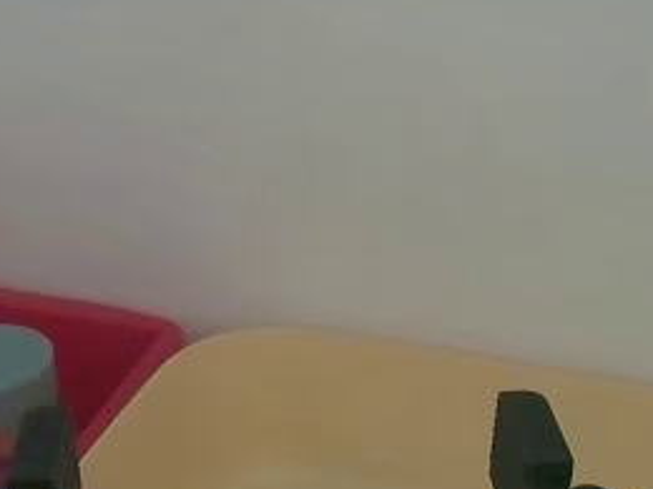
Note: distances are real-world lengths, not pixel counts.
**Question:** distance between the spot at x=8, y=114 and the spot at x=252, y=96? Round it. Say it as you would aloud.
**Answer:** Twelve centimetres.

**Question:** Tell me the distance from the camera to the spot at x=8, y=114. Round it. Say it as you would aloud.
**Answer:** Forty-four centimetres.

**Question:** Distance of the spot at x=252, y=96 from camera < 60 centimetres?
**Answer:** Yep.

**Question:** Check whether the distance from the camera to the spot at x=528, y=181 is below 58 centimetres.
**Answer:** Yep.

